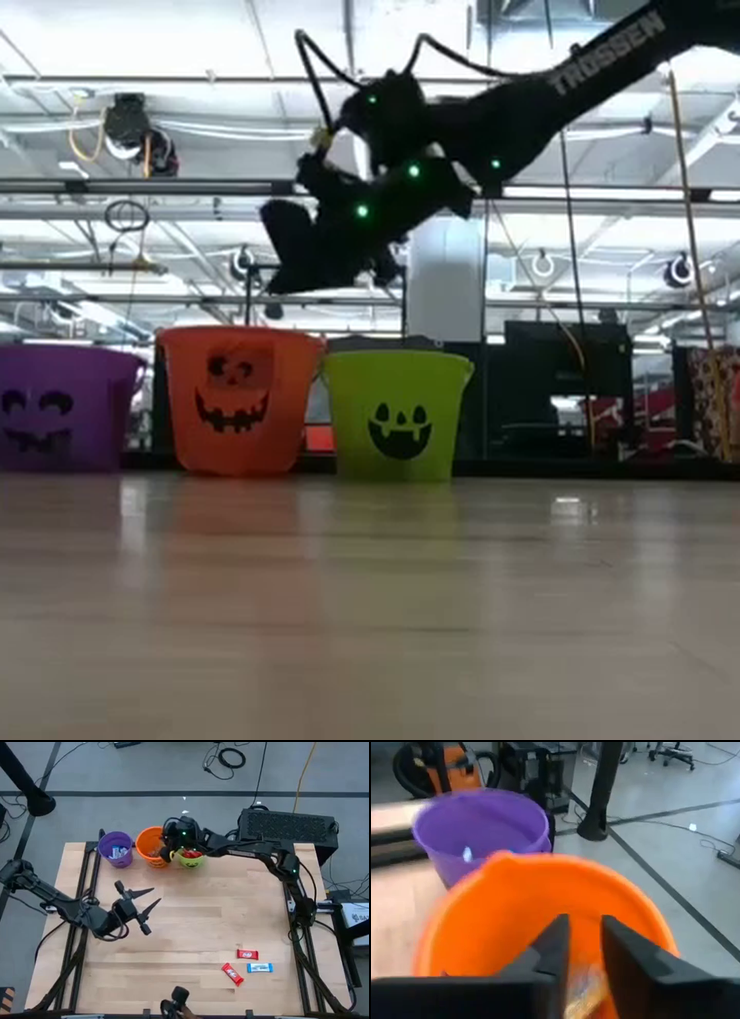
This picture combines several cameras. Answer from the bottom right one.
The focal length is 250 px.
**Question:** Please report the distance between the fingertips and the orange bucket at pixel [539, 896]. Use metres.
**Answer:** About 0.128 m from the orange bucket at pixel [539, 896].

